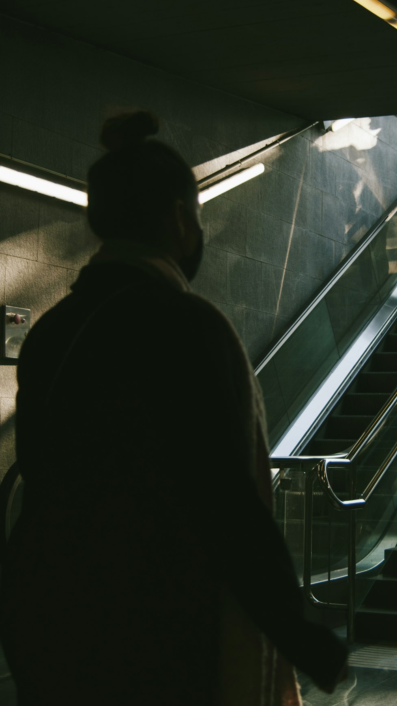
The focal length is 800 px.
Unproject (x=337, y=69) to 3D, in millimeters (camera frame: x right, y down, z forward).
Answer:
(1099, -2241, 6299)

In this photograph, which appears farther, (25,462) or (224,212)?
(224,212)

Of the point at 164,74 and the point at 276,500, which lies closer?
the point at 276,500

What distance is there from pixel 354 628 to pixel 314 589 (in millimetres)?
339

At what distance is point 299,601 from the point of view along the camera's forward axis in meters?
0.92

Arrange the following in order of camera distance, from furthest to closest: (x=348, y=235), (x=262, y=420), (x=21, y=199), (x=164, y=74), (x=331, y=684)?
(x=348, y=235)
(x=164, y=74)
(x=21, y=199)
(x=262, y=420)
(x=331, y=684)

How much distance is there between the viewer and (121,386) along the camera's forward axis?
1012mm

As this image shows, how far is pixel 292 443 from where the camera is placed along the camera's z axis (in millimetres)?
7117

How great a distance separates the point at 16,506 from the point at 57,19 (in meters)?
3.11

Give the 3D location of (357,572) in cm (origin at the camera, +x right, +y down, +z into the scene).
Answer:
(104, 144, 521)

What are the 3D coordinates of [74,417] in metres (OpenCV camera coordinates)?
(-0.16, 0.08, 1.05)

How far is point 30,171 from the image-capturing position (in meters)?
5.14

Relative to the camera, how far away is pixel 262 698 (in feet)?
3.27

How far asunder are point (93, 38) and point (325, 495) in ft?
11.5

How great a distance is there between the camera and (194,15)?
5.22 m

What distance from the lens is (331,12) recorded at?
5202 millimetres

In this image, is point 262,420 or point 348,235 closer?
point 262,420

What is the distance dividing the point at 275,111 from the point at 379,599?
4.86m

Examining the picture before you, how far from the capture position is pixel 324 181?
902cm

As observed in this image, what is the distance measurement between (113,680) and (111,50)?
18.3 feet

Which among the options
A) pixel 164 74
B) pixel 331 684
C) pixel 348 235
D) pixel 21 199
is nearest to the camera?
pixel 331 684

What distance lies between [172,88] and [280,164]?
1943 mm

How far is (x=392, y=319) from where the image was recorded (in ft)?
30.0
